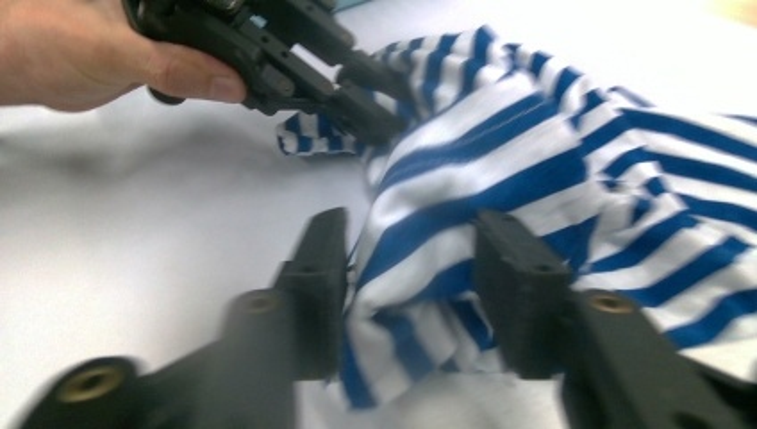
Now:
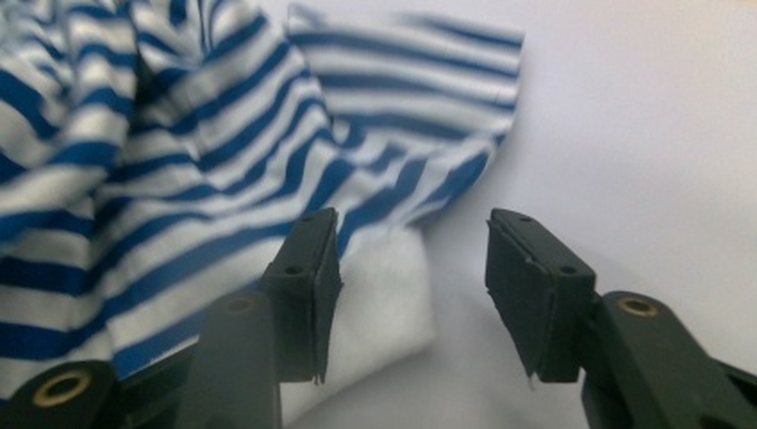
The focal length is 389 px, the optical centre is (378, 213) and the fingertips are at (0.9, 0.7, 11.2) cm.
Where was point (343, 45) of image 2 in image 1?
[680, 135]
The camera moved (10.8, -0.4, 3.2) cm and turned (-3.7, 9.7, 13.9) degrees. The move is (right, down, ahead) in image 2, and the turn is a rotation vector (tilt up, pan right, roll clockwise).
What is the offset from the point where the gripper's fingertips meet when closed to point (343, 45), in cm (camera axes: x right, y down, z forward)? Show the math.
In image 1: (680, 135)
Lens distortion: small
With the camera's turn undone = (680, 135) rotated by (3.7, -9.7, -13.9) degrees = (564, 61)
Disparity in x = 564 - 343 = 221 px
Pixels from centre = 564 - 378 = 186 px
Depth = (focal length * move right - pixels from centre * move ahead) / disparity = (389 * 10.8 - 186 * 3.2) / 221 = (4201.2 - 595.2) / 221 = 3606 / 221 = 16.3 cm
Right of the camera = (x - centre x) * depth / focal length = (343 - 378) * 16.3 / 389 = -1.5 cm
Down from the camera = (y - centre y) * depth / focal length = (45 - 213) * 16.3 / 389 = -7.0 cm
Offset = (right, down, depth) - fingertips = (-1.5, -7.0, 16.3) - (0.9, 0.7, 11.2) = (-2.4, -7.7, 5.1) cm
Between the fingers? no
